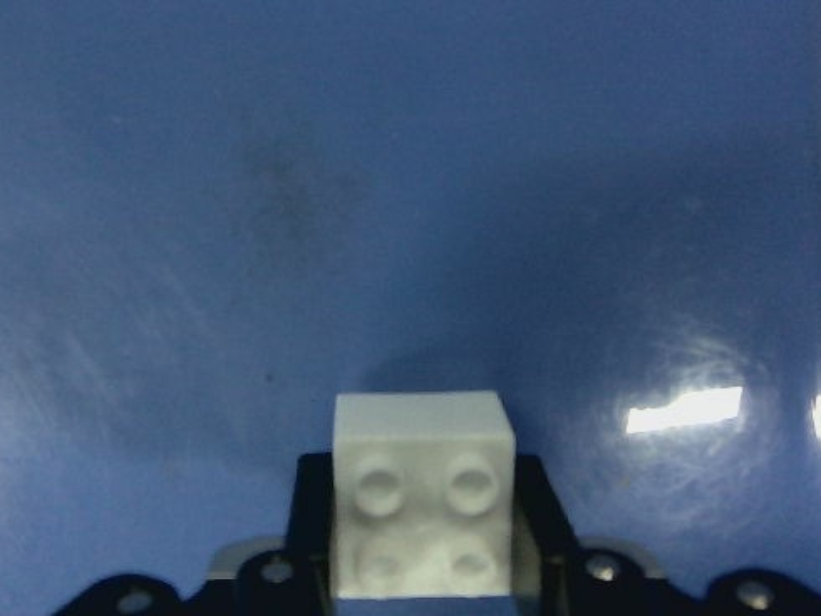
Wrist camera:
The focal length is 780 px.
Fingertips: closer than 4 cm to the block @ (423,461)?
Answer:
yes
